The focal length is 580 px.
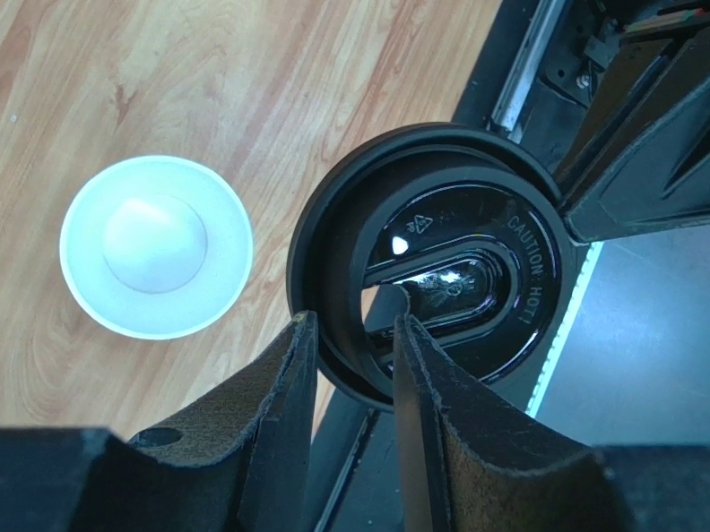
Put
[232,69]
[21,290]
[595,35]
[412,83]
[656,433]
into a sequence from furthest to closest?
[656,433]
[595,35]
[412,83]
[232,69]
[21,290]

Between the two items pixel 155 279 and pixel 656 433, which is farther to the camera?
pixel 656 433

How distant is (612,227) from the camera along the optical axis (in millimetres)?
176

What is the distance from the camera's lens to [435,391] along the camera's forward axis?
0.094 metres

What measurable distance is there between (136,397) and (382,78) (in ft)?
0.883

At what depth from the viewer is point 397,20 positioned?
410 mm

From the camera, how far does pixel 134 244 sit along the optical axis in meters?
0.354

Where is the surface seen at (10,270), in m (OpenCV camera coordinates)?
(-0.200, 0.003, 0.336)

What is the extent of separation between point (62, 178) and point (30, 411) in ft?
0.458

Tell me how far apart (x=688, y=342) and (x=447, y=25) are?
35.0cm

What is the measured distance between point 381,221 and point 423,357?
5.0cm

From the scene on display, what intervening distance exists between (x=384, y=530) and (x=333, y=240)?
338 millimetres

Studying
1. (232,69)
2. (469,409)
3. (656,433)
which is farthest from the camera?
(656,433)

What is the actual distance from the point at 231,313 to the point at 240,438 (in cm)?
31.7

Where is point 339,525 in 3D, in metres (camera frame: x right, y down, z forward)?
(-0.011, 0.186, 0.418)

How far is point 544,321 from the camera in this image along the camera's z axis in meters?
0.175

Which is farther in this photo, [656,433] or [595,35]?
[656,433]

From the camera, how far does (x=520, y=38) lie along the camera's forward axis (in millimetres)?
455

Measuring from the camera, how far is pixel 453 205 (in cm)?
16.1

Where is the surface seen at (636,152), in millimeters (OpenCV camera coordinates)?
(84, -34, 171)

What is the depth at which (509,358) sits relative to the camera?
17.7cm

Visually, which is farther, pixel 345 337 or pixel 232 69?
pixel 232 69

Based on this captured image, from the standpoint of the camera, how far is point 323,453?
1.370ft
